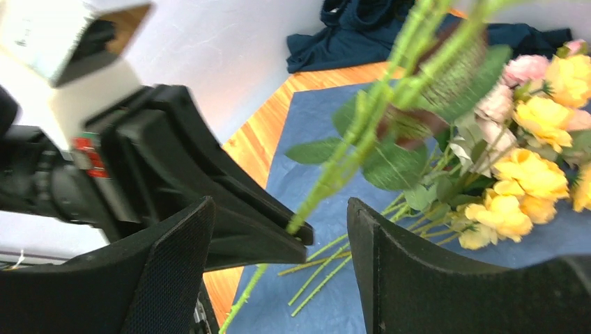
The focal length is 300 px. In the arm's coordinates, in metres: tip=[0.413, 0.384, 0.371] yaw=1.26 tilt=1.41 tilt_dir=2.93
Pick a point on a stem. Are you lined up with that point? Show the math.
Stem: at (333, 273)
Where the gripper would land if lowered vertically: (410, 287)
Error right in the image ≈ -0.112 m
Error up in the image ≈ 0.028 m
Image right, in the arm's axes = (cos(yaw), sin(yaw)) = (cos(1.26), sin(1.26)) = (0.306, 0.952)
Image up, in the arm's axes = (-sin(yaw), cos(yaw)) = (-0.952, 0.306)
Move = error right × image right + error up × image up = -0.112 × (0.306, 0.952) + 0.028 × (-0.952, 0.306) = (-0.061, -0.098) m
Goal = tip + move = (0.413, 0.384) + (-0.061, -0.098) = (0.352, 0.286) m
Distance to move = √((-0.061)² + (-0.098)²) = 0.115 m
Lined up (within 0.02 m)? 0.115 ≥ 0.02, so no
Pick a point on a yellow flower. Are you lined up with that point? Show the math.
Yellow flower: at (569, 71)
Where the gripper would land if lowered vertically: (410, 287)
Error right in the image ≈ 0.213 m
Error up in the image ≈ 0.178 m
Image right, in the arm's axes = (cos(yaw), sin(yaw)) = (cos(1.26), sin(1.26)) = (0.306, 0.952)
Image up, in the arm's axes = (-sin(yaw), cos(yaw)) = (-0.952, 0.306)
Move = error right × image right + error up × image up = 0.213 × (0.306, 0.952) + 0.178 × (-0.952, 0.306) = (-0.104, 0.257) m
Goal = tip + move = (0.413, 0.384) + (-0.104, 0.257) = (0.309, 0.641) m
Distance to move = √((-0.104)² + 0.257²) = 0.277 m
Lined up (within 0.02 m)? 0.277 ≥ 0.02, so no
